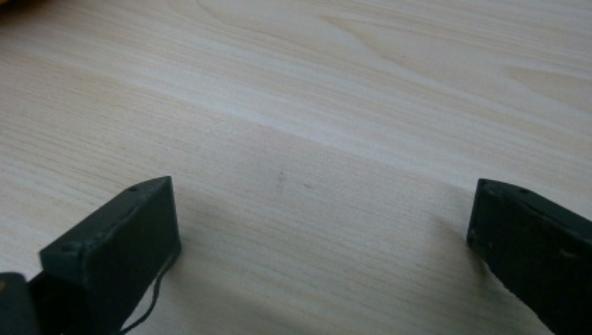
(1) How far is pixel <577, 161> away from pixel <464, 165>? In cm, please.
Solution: 4.3 cm
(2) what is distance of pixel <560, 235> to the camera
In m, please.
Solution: 0.059 m
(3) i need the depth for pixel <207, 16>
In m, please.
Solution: 0.149 m
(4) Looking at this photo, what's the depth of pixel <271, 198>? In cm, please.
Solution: 10.5 cm
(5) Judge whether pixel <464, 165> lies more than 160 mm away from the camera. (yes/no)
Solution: no
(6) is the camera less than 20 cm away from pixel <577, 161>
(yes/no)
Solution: yes
